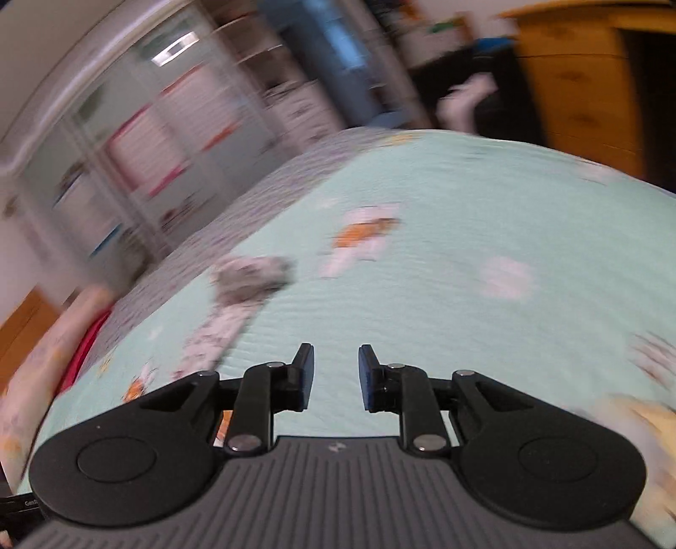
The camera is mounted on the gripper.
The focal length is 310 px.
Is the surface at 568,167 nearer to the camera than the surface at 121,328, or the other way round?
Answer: surface at 568,167
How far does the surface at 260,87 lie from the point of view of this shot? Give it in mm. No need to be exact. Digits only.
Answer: 2070
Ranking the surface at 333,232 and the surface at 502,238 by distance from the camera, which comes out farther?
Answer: surface at 333,232
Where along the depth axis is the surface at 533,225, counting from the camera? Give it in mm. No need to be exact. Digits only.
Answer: 288
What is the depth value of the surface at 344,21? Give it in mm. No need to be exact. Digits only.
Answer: 2084
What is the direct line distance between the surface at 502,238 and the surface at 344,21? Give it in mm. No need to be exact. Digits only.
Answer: 2839
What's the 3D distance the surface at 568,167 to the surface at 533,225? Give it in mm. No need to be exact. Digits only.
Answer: 118
